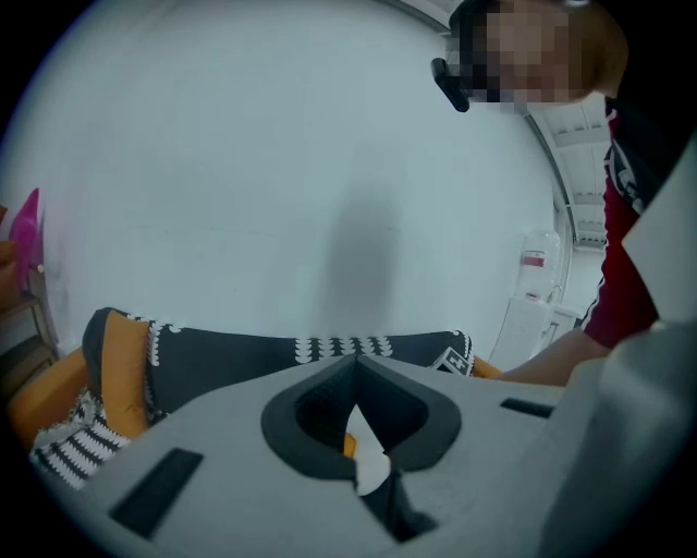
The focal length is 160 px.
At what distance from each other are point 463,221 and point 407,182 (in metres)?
0.312

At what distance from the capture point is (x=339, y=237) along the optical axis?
0.454m

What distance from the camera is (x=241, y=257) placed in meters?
0.384

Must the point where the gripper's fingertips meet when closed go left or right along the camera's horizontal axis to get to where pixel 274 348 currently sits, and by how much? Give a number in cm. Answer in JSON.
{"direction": "left", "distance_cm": 21.6}

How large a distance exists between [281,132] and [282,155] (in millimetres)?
75

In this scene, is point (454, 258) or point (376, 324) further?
point (454, 258)

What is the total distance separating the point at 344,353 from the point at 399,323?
23.2cm

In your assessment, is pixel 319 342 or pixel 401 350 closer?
pixel 319 342

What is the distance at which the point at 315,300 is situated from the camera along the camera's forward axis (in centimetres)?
46.4

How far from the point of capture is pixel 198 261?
1.137 ft

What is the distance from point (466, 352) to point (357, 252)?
0.673m

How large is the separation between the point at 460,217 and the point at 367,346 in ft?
2.017

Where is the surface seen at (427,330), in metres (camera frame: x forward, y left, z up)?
(0.624, -0.316, -0.226)

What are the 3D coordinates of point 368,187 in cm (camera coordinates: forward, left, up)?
(45.3, -5.3, 26.2)

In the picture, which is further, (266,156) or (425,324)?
(425,324)

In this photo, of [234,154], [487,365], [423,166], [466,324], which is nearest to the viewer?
[234,154]

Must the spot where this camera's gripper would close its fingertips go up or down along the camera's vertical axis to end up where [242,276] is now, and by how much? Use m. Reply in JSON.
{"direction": "up", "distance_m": 0.053}

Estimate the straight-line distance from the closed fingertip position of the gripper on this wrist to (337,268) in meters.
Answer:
0.368

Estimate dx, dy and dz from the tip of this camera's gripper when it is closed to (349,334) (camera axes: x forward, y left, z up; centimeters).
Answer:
(40.5, 1.3, -13.5)

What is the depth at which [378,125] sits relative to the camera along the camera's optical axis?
16.61 inches

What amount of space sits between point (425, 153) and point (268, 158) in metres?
0.526

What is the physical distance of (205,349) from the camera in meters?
0.336

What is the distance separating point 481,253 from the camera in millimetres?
664

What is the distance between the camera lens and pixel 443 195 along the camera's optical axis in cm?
53.9

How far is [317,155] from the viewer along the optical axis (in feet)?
1.287

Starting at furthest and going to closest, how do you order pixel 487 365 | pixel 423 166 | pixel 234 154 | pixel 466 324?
1. pixel 466 324
2. pixel 487 365
3. pixel 423 166
4. pixel 234 154

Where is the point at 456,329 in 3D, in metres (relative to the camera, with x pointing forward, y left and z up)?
(0.675, -0.499, -0.253)
